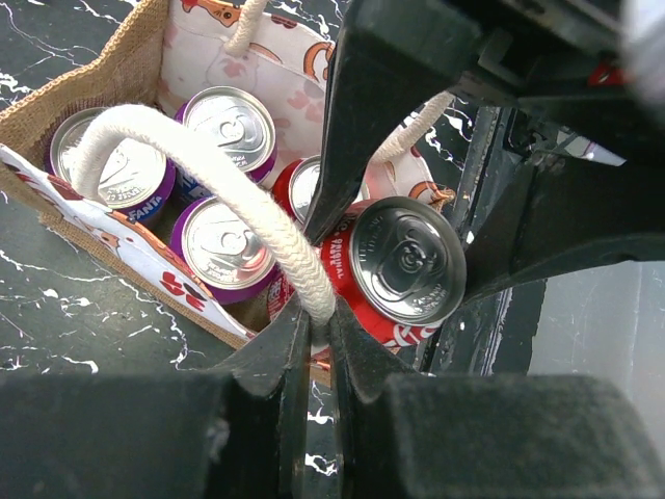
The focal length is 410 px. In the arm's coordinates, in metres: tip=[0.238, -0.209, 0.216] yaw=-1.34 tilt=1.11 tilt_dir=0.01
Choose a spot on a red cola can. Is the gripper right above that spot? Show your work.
Red cola can: pixel (294, 187)
Spot straight below the gripper: (227, 319)
Gap right in the picture ~ 0.017 m
Gap up in the picture ~ 0.075 m
Picture right, in the arm's axes = (cos(yaw), sin(yaw)) = (cos(-1.34), sin(-1.34)) = (0.229, -0.973)
Picture up, in the arm's axes = (-sin(yaw), cos(yaw)) = (0.973, 0.229)
Move = gap right * picture right + gap up * picture up = 0.017 * (0.229, -0.973) + 0.075 * (0.973, 0.229) = (0.077, 0.001) m
Target = tip + move = (0.238, -0.209) + (0.077, 0.001) = (0.315, -0.208) m
Length of the move = sqrt(0.077**2 + 0.001**2) = 0.077 m
Lined up (within 0.02 m)? 0.077 >= 0.02, so no
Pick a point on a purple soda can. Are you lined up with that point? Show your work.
Purple soda can: pixel (218, 246)
Spot straight below the gripper: (227, 319)
Gap right in the picture ~ -0.025 m
Gap up in the picture ~ 0.036 m
Picture right, in the arm's axes = (cos(yaw), sin(yaw)) = (cos(-1.34), sin(-1.34)) = (0.229, -0.973)
Picture up, in the arm's axes = (-sin(yaw), cos(yaw)) = (0.973, 0.229)
Move = gap right * picture right + gap up * picture up = -0.025 * (0.229, -0.973) + 0.036 * (0.973, 0.229) = (0.029, 0.033) m
Target = tip + move = (0.238, -0.209) + (0.029, 0.033) = (0.267, -0.176) m
Length of the move = sqrt(0.029**2 + 0.033**2) = 0.044 m
Lined up (within 0.02 m)? 0.044 >= 0.02, so no
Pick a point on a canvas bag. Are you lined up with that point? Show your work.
Canvas bag: pixel (169, 52)
Spot straight below the gripper: (227, 319)
Gap right in the picture ~ -0.060 m
Gap up in the picture ~ 0.156 m
Picture right, in the arm's axes = (cos(yaw), sin(yaw)) = (cos(-1.34), sin(-1.34)) = (0.229, -0.973)
Picture up, in the arm's axes = (-sin(yaw), cos(yaw)) = (0.973, 0.229)
Move = gap right * picture right + gap up * picture up = -0.060 * (0.229, -0.973) + 0.156 * (0.973, 0.229) = (0.138, 0.094) m
Target = tip + move = (0.238, -0.209) + (0.138, 0.094) = (0.376, -0.115) m
Length of the move = sqrt(0.138**2 + 0.094**2) = 0.167 m
Lined up (within 0.02 m)? 0.167 >= 0.02, so no
